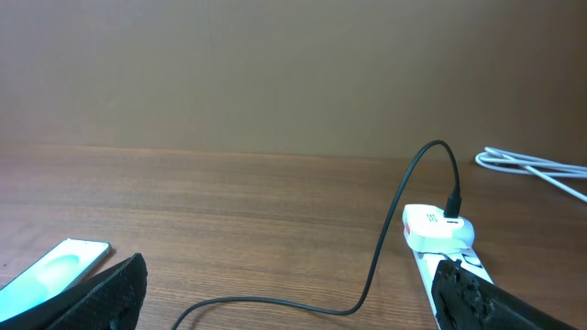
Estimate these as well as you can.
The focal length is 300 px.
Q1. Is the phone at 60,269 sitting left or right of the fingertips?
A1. Pretty sure it's left.

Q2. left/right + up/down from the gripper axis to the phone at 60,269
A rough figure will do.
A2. Shift 10 in left and 7 in down.

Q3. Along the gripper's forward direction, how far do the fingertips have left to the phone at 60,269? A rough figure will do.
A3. 7 in or so.

